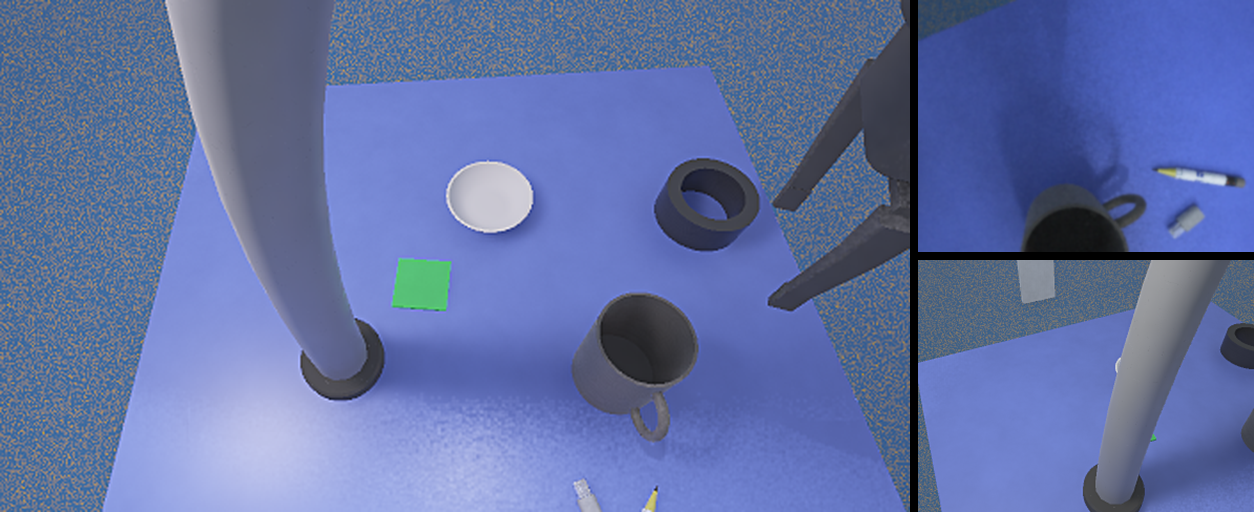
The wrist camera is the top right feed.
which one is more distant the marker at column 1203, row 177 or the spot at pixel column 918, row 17 spot at pixel column 918, row 17
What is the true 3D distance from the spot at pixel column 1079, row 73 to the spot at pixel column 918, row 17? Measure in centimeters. 108
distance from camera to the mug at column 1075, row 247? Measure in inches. 15
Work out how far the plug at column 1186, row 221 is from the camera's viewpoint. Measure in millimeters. 396
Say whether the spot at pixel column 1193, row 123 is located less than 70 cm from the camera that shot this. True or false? true
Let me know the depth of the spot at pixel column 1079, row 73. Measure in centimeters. 40
